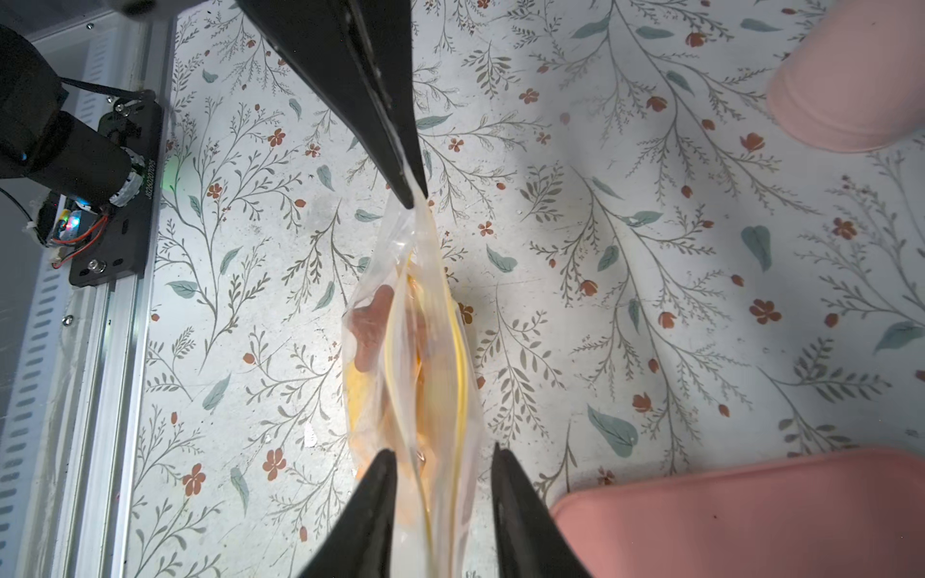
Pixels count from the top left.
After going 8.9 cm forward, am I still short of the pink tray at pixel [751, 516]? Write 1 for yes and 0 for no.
0
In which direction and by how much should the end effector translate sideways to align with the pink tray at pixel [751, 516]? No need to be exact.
17 cm right.
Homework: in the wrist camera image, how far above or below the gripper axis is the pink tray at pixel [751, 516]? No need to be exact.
10 cm down.
